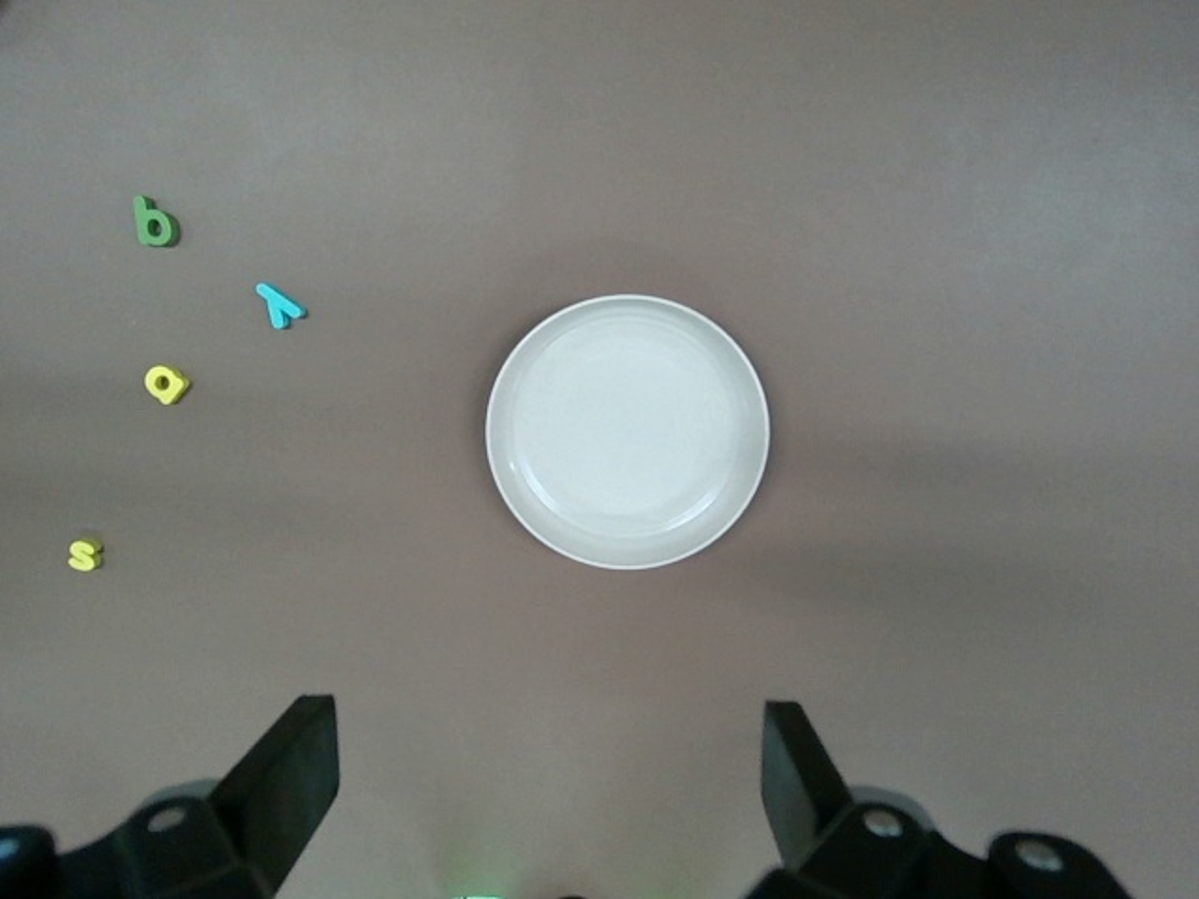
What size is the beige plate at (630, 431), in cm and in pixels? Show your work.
Physical size ≈ 20.0 cm
Edges: (486, 431), (770, 431)
Size in the image = 770 - 486 = 284 px
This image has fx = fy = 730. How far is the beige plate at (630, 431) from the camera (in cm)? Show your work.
Distance from the camera = focal length · physical size / size in the image = 730 · 20.0 / 284 = 51.4 cm
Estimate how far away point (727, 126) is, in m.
0.48
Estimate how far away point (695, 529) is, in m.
0.54
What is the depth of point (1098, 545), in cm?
54.0
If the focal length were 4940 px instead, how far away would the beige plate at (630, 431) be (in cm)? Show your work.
Distance from the camera = focal length · physical size / size in the image = 4940 · 20.0 / 284 = 347.9 cm
